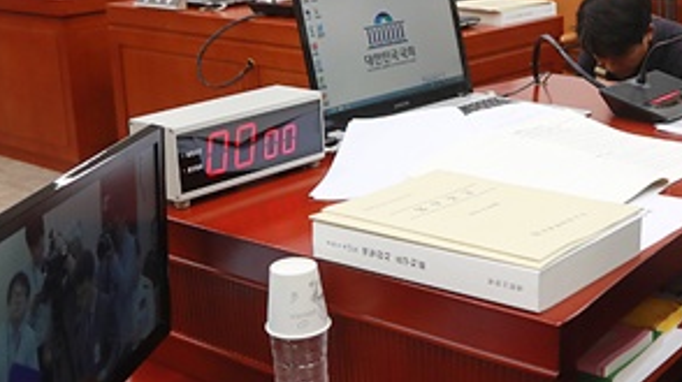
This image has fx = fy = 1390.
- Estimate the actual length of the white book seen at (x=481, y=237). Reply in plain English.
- 34 centimetres.
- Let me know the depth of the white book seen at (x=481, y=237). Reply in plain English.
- Depth: 144 centimetres.
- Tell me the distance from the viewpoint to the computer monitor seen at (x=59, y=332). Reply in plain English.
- I'd estimate 138 centimetres.
